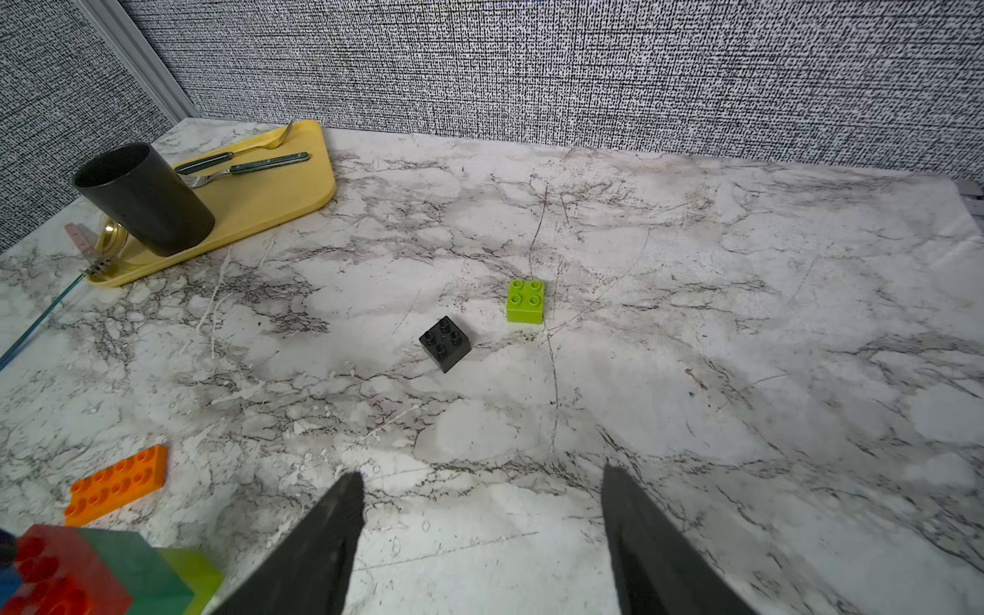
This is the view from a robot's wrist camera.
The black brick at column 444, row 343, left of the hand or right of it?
left
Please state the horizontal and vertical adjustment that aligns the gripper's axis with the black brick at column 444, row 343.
1.3 inches left and 3.0 inches down
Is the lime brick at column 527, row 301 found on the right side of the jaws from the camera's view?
yes
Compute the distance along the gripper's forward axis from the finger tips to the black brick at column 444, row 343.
7.3 inches
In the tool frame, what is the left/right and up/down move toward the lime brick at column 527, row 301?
1.6 inches right and 2.0 inches down
